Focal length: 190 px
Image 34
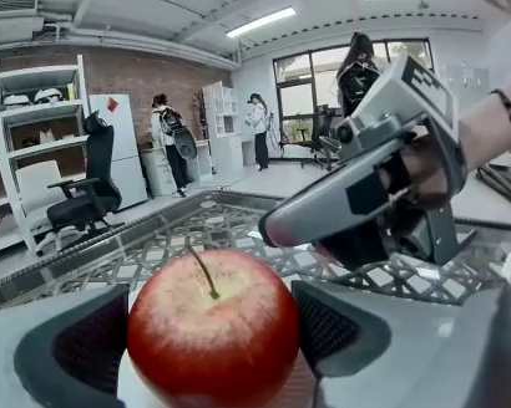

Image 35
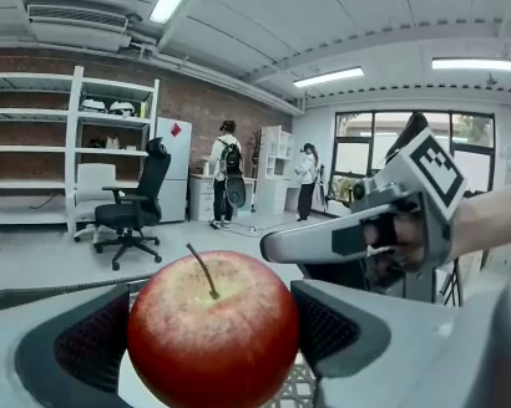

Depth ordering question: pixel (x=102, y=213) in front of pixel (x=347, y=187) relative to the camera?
yes
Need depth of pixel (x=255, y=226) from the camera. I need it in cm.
314 centimeters.
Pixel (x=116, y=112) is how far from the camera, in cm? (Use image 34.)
It's about 173 centimeters away.
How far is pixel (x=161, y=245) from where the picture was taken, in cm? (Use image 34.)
About 24 centimeters from the camera.
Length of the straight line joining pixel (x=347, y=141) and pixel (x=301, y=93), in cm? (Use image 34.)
499 centimeters
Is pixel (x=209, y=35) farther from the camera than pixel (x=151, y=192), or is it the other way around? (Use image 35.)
Pixel (x=209, y=35) is the farther one.
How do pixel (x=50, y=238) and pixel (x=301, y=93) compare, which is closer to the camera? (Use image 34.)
Pixel (x=50, y=238) is in front.
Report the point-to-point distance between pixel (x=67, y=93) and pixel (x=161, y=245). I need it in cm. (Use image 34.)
I'd say 294 centimeters.
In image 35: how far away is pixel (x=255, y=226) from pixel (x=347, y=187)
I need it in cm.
About 283 centimeters, straight-line.
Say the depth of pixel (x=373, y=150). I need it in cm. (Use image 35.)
I'd estimate 413 centimeters.
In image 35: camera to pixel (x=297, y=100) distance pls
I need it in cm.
I'd estimate 468 centimeters.
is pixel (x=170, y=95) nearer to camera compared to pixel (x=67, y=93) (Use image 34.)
no
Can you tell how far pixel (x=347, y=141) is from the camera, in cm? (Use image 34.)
16 centimeters from the camera.
